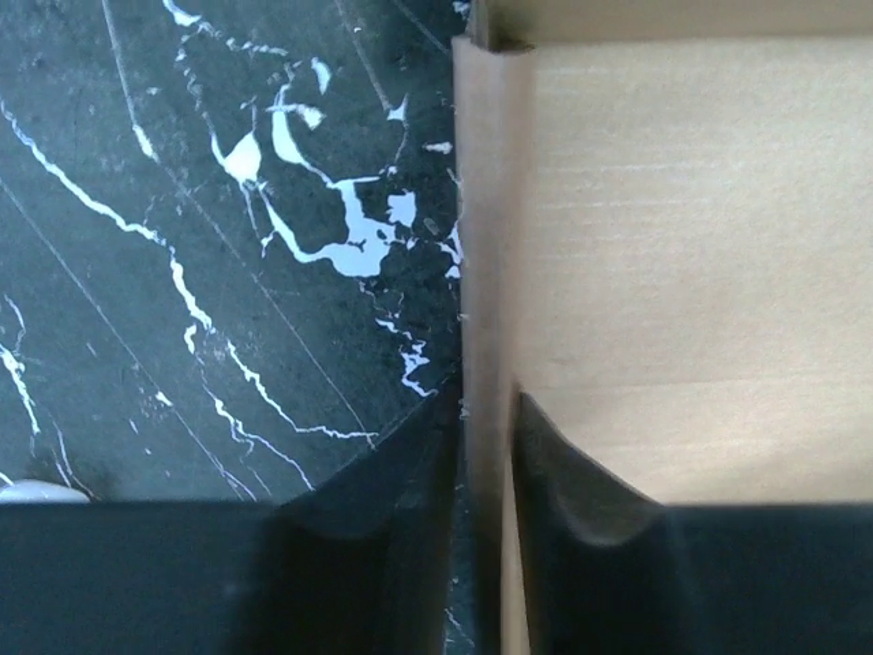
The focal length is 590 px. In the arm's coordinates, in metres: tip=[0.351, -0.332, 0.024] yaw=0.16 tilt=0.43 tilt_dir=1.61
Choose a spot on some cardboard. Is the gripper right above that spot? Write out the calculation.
Cardboard: pixel (793, 251)
Where the gripper would land: (481, 398)
Gap right in the picture: about 0.072 m
Gap up in the picture: about 0.039 m
Picture right, in the arm's axes = (cos(yaw), sin(yaw)) = (cos(0.16), sin(0.16)) = (0.987, 0.159)
Picture up, in the arm's axes = (-sin(yaw), cos(yaw)) = (-0.159, 0.987)
Move = gap right * picture right + gap up * picture up = 0.072 * (0.987, 0.159) + 0.039 * (-0.159, 0.987) = (0.065, 0.050) m
Goal = tip + move = (0.351, -0.332) + (0.065, 0.050) = (0.416, -0.282) m
Length of the move = sqrt(0.065^2 + 0.050^2) = 0.082 m
Lined up (within 0.02 m)? 0.082 >= 0.02, so no
